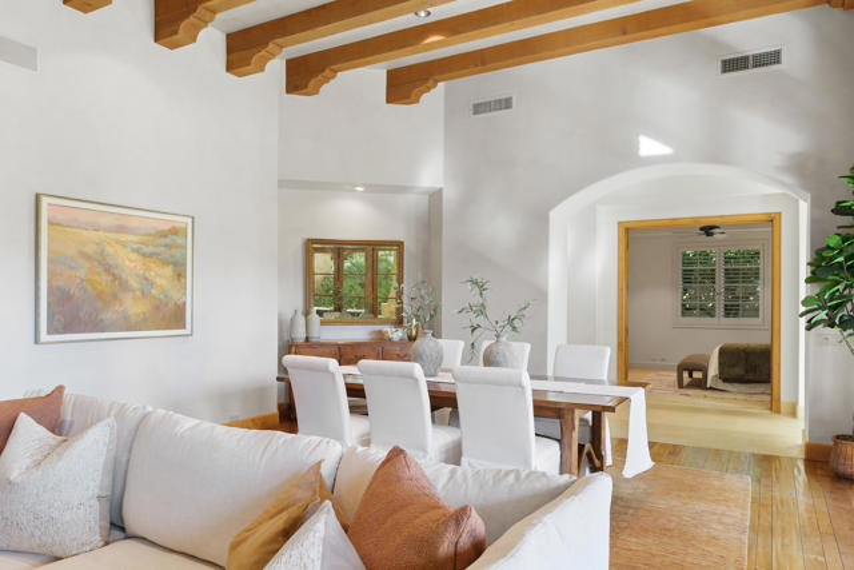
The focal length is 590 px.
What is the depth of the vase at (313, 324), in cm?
706.8
